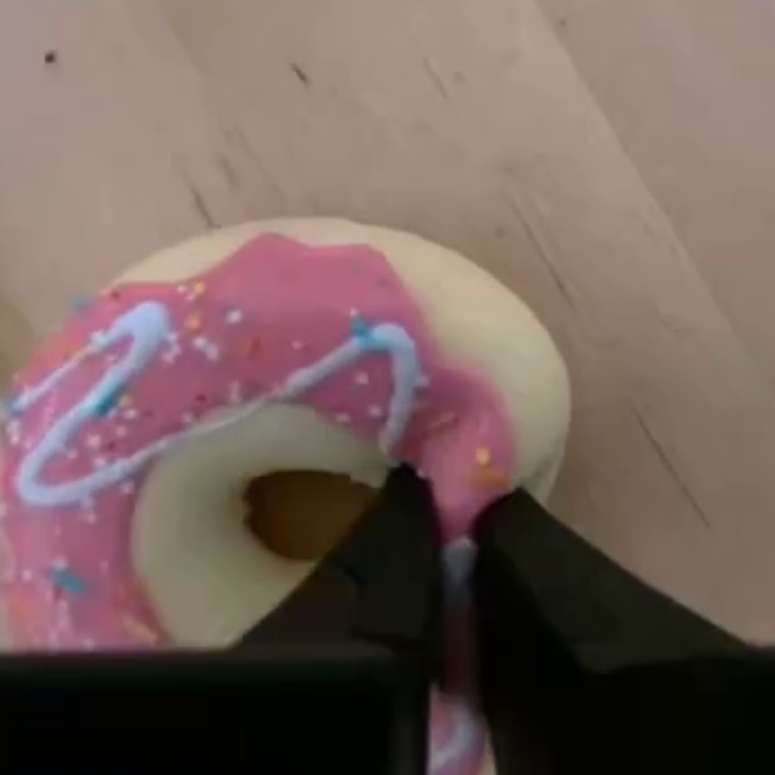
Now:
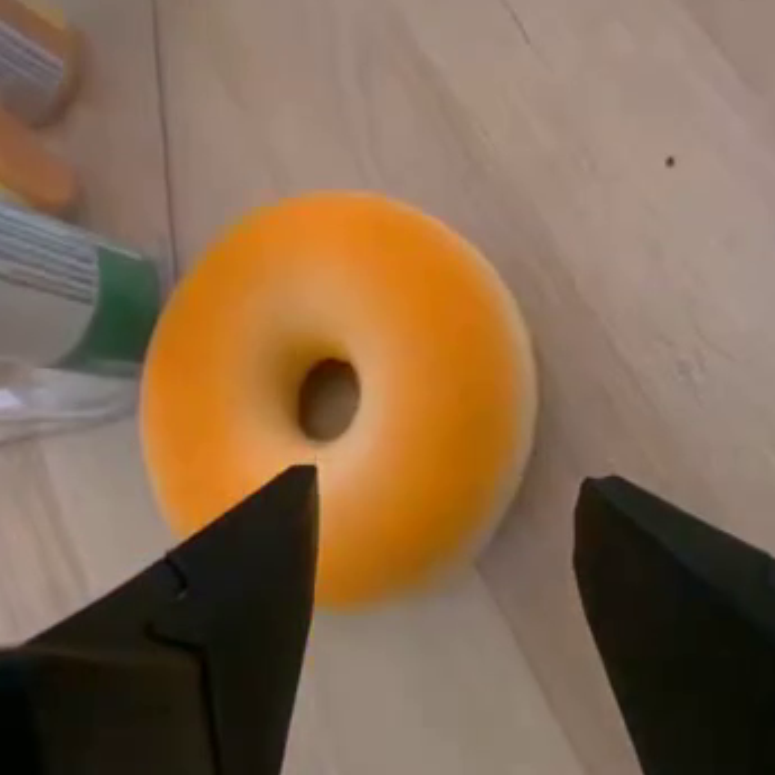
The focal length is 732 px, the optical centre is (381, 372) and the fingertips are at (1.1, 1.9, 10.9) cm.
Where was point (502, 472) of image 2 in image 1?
out of view
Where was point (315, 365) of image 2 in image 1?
out of view
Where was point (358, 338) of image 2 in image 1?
out of view
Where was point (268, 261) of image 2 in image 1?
out of view
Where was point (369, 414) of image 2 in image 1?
out of view
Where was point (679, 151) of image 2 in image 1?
[62, 46]
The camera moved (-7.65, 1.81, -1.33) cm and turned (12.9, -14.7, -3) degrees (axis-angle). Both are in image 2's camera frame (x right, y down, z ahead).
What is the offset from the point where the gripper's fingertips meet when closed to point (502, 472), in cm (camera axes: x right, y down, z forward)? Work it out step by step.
Same point in image 1: out of view, so can't triangulate
Estimated depth ≈ 13.1 cm
Right of the camera = (x - centre x) · depth / focal length = (502 - 381) · 13.1 / 732 = 2.2 cm
Down from the camera = (y - centre y) · depth / focal length = (472 - 372) · 13.1 / 732 = 1.8 cm
Offset = (right, down, depth) - fingertips = (2.2, 1.8, 13.1) - (1.1, 1.9, 10.9) = (1.1, -0.1, 2.2) cm
Is that point where the fingertips would close? no
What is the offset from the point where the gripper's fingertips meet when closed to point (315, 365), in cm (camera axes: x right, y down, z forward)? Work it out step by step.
Same point in image 1: out of view, so can't triangulate
Estimated depth ≈ 15.1 cm
Right of the camera = (x - centre x) · depth / focal length = (315 - 381) · 15.1 / 732 = -1.4 cm
Down from the camera = (y - centre y) · depth / focal length = (365 - 372) · 15.1 / 732 = -0.1 cm
Offset = (right, down, depth) - fingertips = (-1.4, -0.1, 15.1) - (1.1, 1.9, 10.9) = (-2.5, -2.0, 4.2) cm
Is that point where the fingertips would close? no
